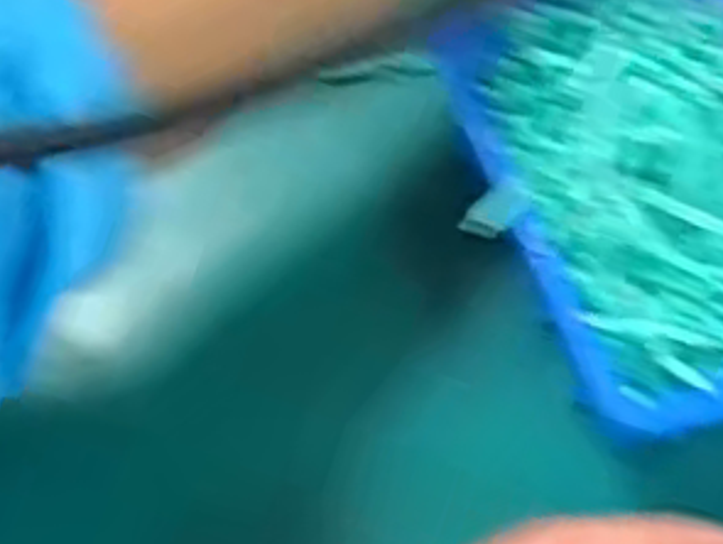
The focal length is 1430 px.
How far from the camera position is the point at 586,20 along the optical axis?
42.7 centimetres

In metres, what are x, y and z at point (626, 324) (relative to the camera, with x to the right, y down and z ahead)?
(0.075, 0.015, 0.404)

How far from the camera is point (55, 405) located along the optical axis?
1.527ft

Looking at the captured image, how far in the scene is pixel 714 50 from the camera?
16.80 inches

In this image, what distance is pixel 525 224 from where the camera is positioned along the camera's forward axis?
0.41 m

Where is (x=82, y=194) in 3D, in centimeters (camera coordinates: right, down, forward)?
(-6.1, -1.7, 31.2)

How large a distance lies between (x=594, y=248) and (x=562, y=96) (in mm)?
47

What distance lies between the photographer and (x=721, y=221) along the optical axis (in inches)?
16.24

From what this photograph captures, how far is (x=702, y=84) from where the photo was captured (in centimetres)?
42.1

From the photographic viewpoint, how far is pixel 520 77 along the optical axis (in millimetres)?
425

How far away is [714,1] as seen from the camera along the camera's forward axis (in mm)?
436

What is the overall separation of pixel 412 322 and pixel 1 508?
5.68 inches

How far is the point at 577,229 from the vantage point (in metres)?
0.41

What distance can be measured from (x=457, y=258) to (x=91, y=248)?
0.505 feet

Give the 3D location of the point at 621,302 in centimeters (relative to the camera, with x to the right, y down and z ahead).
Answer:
(7.3, 0.9, 40.5)

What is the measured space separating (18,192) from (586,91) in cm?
18.6

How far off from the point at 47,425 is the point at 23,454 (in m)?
0.01

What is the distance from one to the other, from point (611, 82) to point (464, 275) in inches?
2.93
